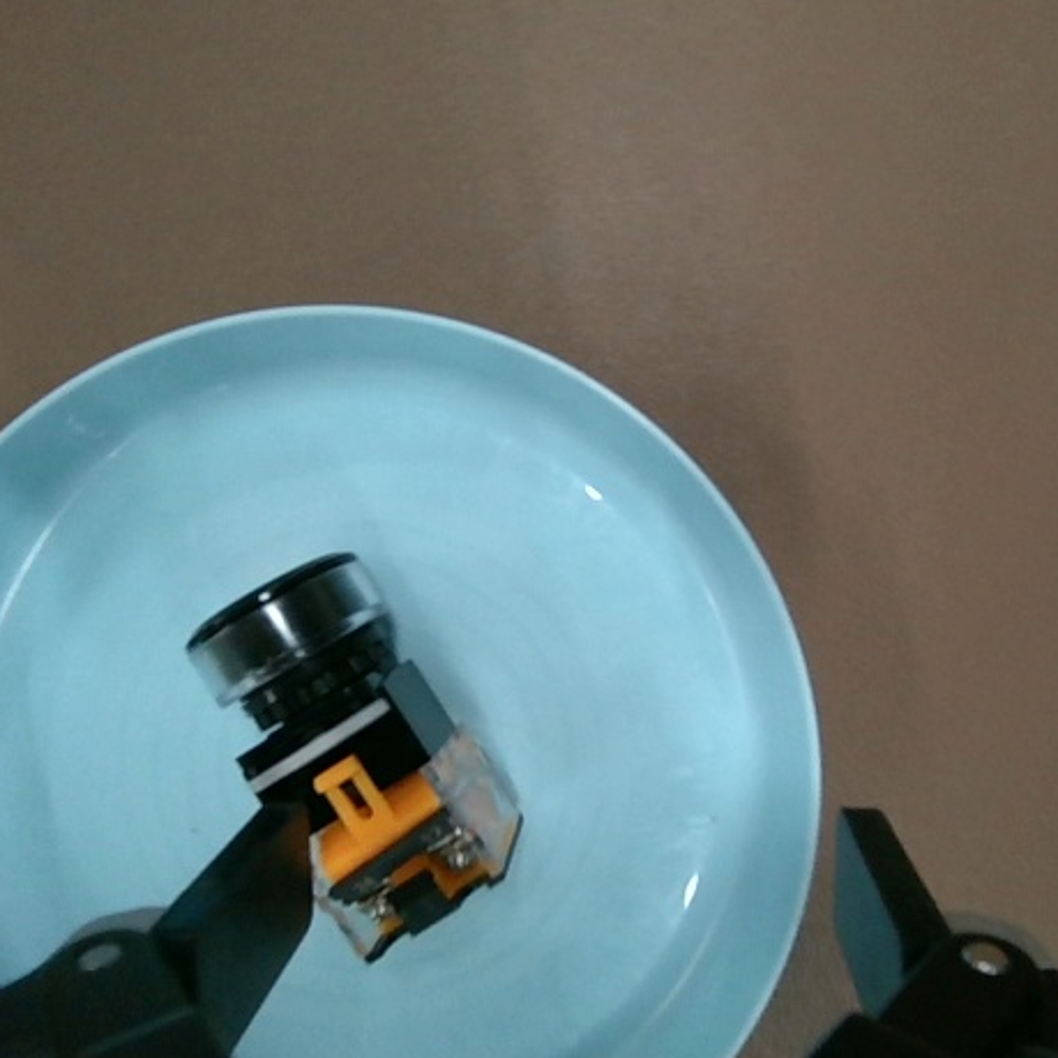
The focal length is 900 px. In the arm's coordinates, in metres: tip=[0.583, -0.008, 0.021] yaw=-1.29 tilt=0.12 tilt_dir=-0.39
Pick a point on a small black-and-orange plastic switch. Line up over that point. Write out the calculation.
Small black-and-orange plastic switch: pixel (358, 764)
Spot straight below the gripper: (573, 815)
Gap right in the picture ≈ -0.037 m
Gap up in the picture ≈ 0.020 m
Picture right, in the arm's axes = (cos(yaw), sin(yaw)) = (cos(-1.29), sin(-1.29)) = (0.277, -0.961)
Picture up, in the arm's axes = (-sin(yaw), cos(yaw)) = (0.961, 0.277)
Move = gap right × picture right + gap up × picture up = -0.037 × (0.277, -0.961) + 0.020 × (0.961, 0.277) = (0.009, 0.041) m
Goal = tip + move = (0.583, -0.008) + (0.009, 0.041) = (0.592, 0.033) m
Length of the move = √(0.009² + 0.041²) = 0.042 m
Lined up already (within 0.02 m)? 0.042 ≥ 0.02, so no
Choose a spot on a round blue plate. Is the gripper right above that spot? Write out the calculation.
Round blue plate: pixel (646, 556)
Spot straight below the gripper: (573, 815)
Gap right in the picture ≈ 0.016 m
Gap up in the picture ≈ 0.054 m
Picture right, in the arm's axes = (cos(yaw), sin(yaw)) = (cos(-1.29), sin(-1.29)) = (0.277, -0.961)
Picture up, in the arm's axes = (-sin(yaw), cos(yaw)) = (0.961, 0.277)
Move = gap right × picture right + gap up × picture up = 0.016 × (0.277, -0.961) + 0.054 × (0.961, 0.277) = (0.056, 0.000) m
Goal = tip + move = (0.583, -0.008) + (0.056, 0.000) = (0.639, -0.008) m
Length of the move = √(0.056² + 0.000²) = 0.056 m
Lined up (within 0.02 m)? 0.056 ≥ 0.02, so no
